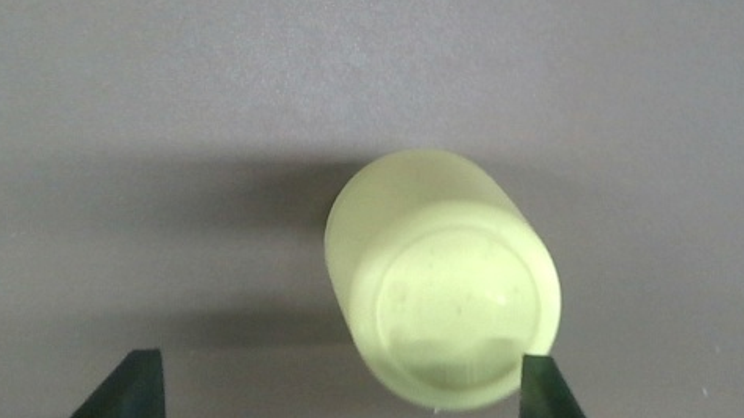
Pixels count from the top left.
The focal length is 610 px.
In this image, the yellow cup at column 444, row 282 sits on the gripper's right.
